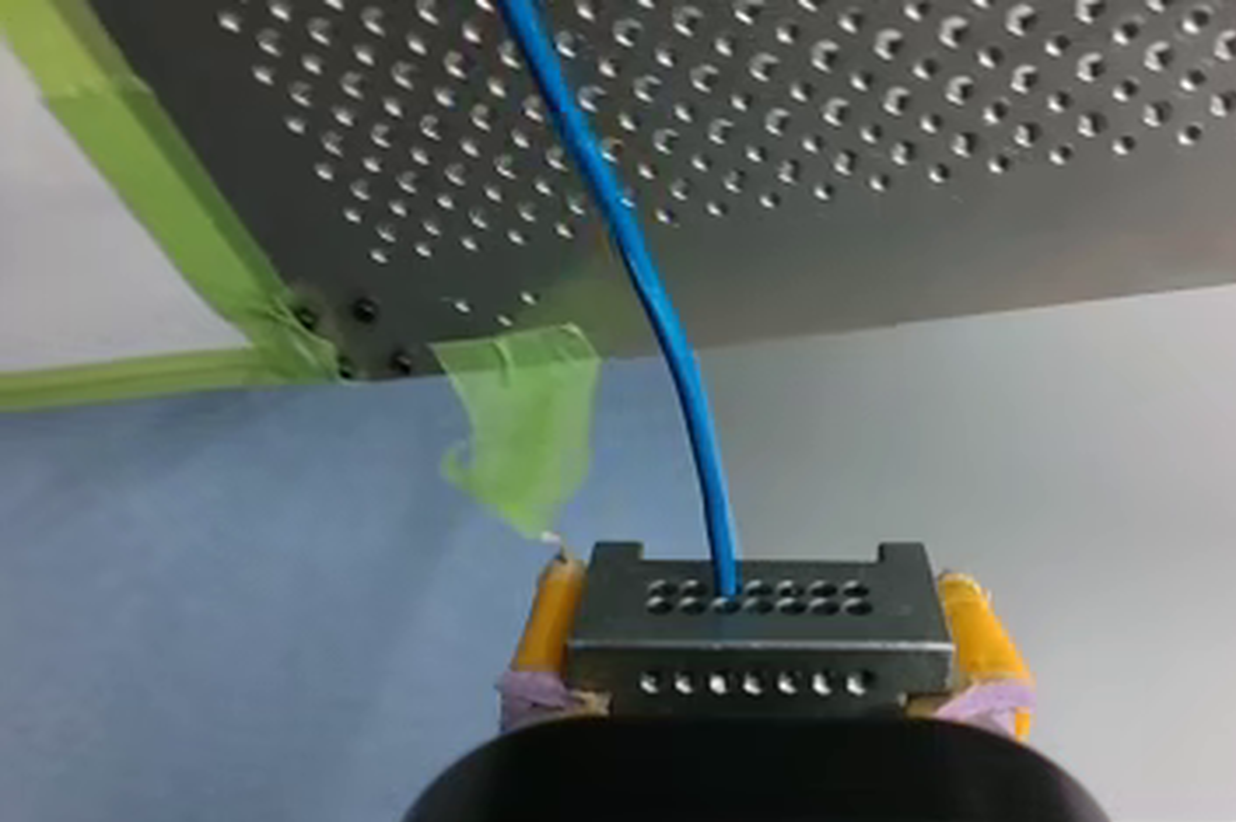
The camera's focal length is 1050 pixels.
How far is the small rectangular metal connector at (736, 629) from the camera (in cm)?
12.2
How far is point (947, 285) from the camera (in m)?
0.402
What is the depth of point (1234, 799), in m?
0.702
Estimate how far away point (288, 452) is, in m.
0.619
